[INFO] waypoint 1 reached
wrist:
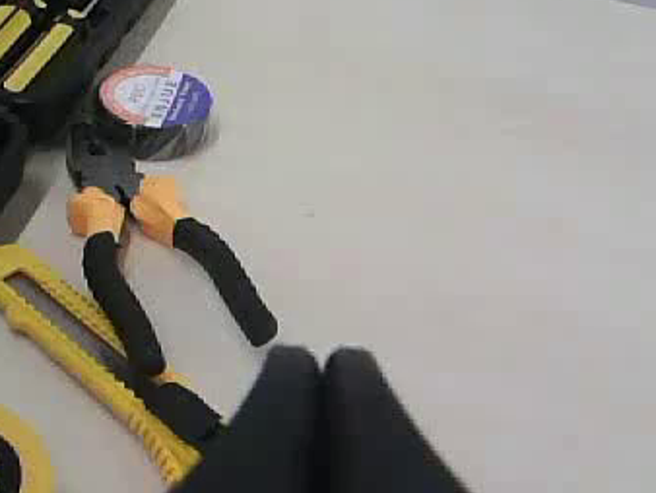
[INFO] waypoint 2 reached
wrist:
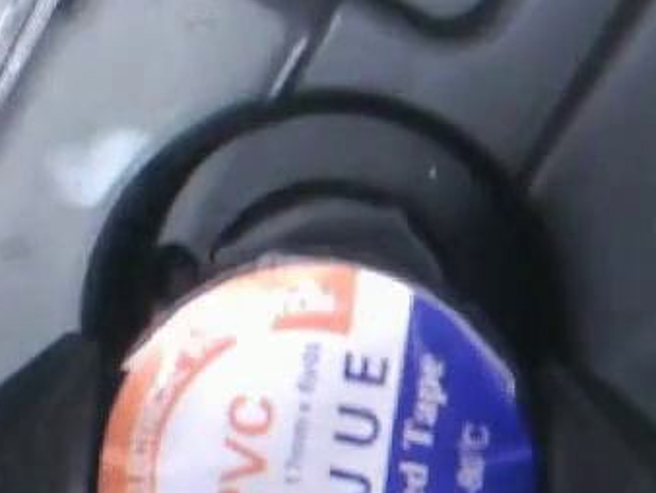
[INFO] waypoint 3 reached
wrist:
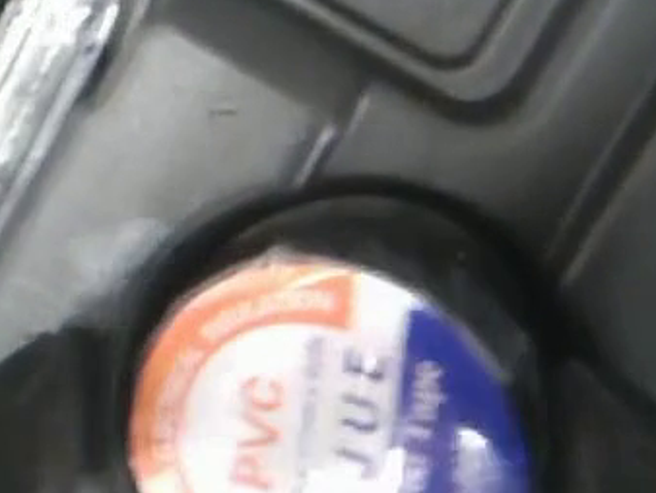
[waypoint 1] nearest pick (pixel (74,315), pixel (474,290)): pixel (74,315)
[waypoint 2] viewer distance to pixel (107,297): 134 mm
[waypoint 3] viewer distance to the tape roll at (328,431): 109 mm
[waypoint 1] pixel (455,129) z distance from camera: 489 mm
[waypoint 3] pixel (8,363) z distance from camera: 106 mm
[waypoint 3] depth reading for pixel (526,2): 133 mm
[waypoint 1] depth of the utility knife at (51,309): 340 mm
